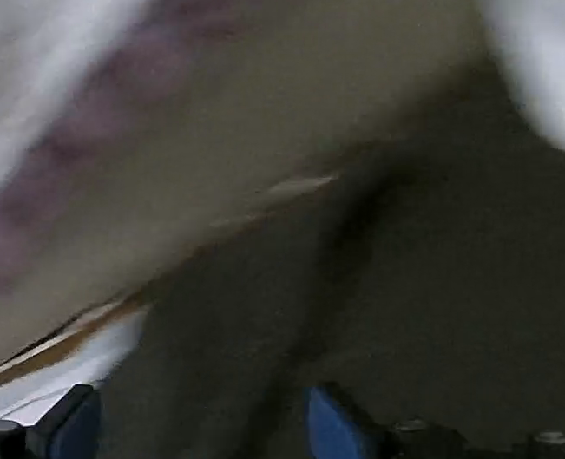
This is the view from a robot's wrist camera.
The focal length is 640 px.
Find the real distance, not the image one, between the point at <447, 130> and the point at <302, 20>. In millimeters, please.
109 mm
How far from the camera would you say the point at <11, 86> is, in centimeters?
Roughly 34.1 cm from the viewpoint.
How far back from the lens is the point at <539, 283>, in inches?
Maybe 11.7 in.
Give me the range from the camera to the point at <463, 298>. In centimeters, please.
I'd estimate 31.7 cm.
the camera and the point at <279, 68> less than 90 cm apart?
Yep.
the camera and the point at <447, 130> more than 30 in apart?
Nope.
